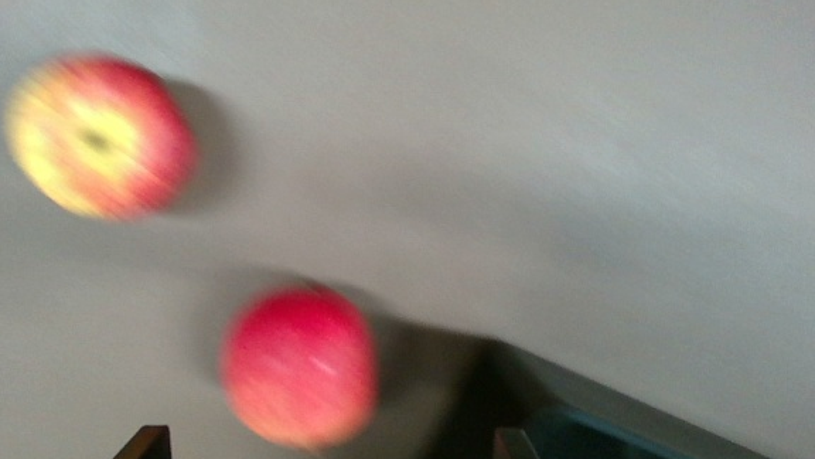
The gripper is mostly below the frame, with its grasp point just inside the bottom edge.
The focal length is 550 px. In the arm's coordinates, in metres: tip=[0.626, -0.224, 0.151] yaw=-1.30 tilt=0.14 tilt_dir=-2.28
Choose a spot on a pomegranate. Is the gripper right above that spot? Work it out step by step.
Pomegranate: pixel (299, 366)
Where the gripper would land: (328, 347)
Gap right in the picture ≈ -0.013 m
Gap up in the picture ≈ -0.007 m
Picture right, in the arm's axes = (cos(yaw), sin(yaw)) = (cos(-1.30), sin(-1.30)) = (0.267, -0.964)
Picture up, in the arm's axes = (-sin(yaw), cos(yaw)) = (0.964, 0.267)
Move = gap right × picture right + gap up × picture up = -0.013 × (0.267, -0.964) + (-0.007) × (0.964, 0.267) = (-0.010, 0.011) m
Target = tip + move = (0.626, -0.224) + (-0.010, 0.011) = (0.616, -0.213) m
Distance to move = √((-0.010)² + 0.011²) = 0.015 m
Lined up (within 0.02 m)? 0.015 < 0.02, so yes
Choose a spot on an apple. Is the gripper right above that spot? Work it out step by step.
Apple: pixel (101, 138)
Where the gripper would land: (328, 347)
Gap right in the picture ≈ -0.092 m
Gap up in the picture ≈ 0.095 m
Picture right, in the arm's axes = (cos(yaw), sin(yaw)) = (cos(-1.30), sin(-1.30)) = (0.267, -0.964)
Picture up, in the arm's axes = (-sin(yaw), cos(yaw)) = (0.964, 0.267)
Move = gap right × picture right + gap up × picture up = -0.092 × (0.267, -0.964) + 0.095 × (0.964, 0.267) = (0.067, 0.114) m
Target = tip + move = (0.626, -0.224) + (0.067, 0.114) = (0.693, -0.110) m
Distance to move = √(0.067² + 0.114²) = 0.132 m
Lined up (within 0.02 m)? 0.132 ≥ 0.02, so no
